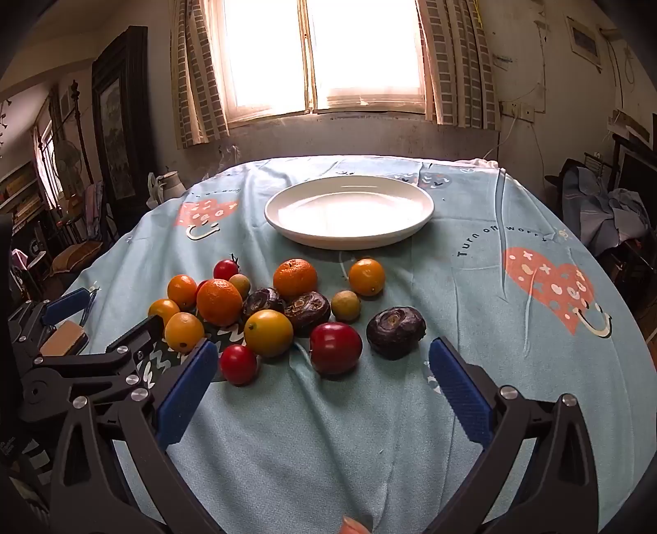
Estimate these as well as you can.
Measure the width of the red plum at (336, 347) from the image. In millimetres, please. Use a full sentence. A gripper closing on the red plum at (336, 347) needs an opening of about 36 mm.
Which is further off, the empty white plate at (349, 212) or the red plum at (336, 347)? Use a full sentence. For the empty white plate at (349, 212) versus the red plum at (336, 347), the deeper object is the empty white plate.
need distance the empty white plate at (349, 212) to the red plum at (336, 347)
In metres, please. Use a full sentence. The Euclidean distance from the empty white plate at (349, 212) to the red plum at (336, 347) measures 0.270 m.
